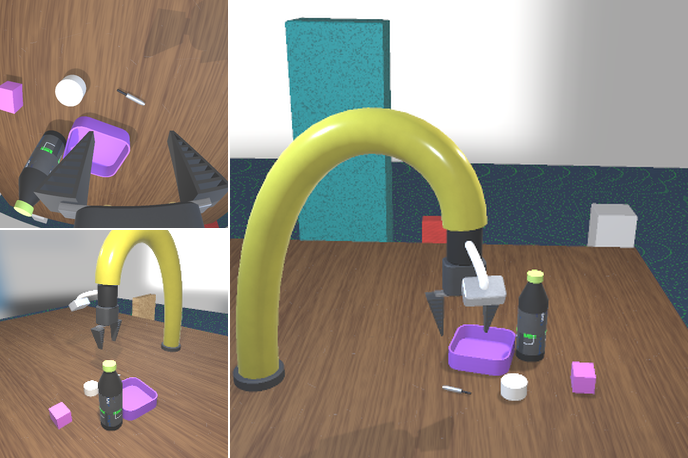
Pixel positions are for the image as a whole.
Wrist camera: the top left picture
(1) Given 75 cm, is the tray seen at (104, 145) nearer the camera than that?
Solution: Yes
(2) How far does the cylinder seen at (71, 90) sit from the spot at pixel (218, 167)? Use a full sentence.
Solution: Taking depth into account, the spot at pixel (218, 167) and the cylinder seen at (71, 90) are 43.7 cm apart.
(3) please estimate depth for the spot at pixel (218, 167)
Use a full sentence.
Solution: Seen from the camera, the spot at pixel (218, 167) lies at a depth of 35.9 cm.
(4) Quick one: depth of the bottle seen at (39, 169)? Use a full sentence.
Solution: In camera coordinates, the bottle seen at (39, 169) has a depth of 22.2 cm.
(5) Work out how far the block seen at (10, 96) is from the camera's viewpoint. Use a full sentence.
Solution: The block seen at (10, 96) appears at a camera distance of 23.5 cm.
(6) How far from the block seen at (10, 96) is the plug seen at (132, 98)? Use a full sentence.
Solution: The segment joining the plug seen at (132, 98) and the block seen at (10, 96) has a length of 21.8 cm.
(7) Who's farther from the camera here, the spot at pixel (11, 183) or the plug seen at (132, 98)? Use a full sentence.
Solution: Of the spot at pixel (11, 183) and the plug seen at (132, 98), the one farther from the camera is the spot at pixel (11, 183).
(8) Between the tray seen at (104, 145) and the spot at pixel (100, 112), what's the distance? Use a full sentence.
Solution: A string stretched from the tray seen at (104, 145) to the spot at pixel (100, 112) would measure 7.7 cm.
